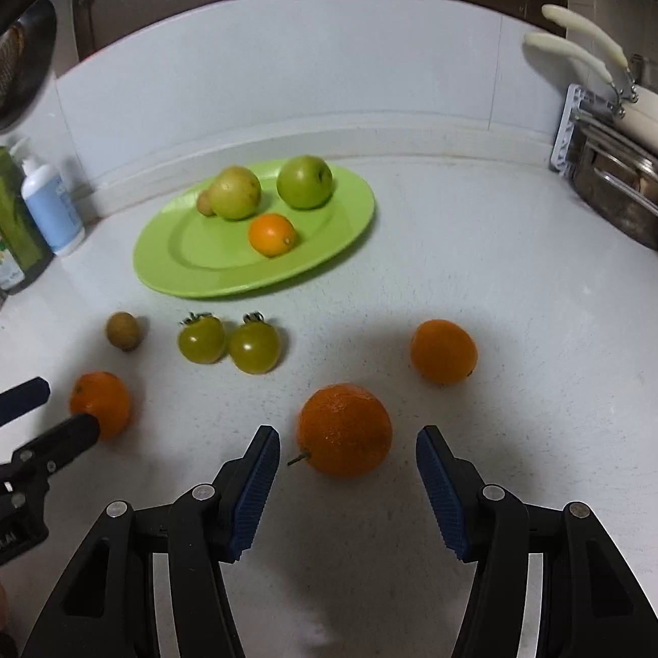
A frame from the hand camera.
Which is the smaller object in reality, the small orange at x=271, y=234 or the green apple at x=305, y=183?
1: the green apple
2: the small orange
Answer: 2: the small orange
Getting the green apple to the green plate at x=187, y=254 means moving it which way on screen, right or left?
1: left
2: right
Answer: 1: left
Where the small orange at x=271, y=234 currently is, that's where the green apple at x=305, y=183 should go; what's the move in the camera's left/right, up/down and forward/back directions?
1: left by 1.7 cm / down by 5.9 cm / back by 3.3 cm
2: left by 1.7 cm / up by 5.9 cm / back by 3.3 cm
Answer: 1: left by 1.7 cm / down by 5.9 cm / back by 3.3 cm
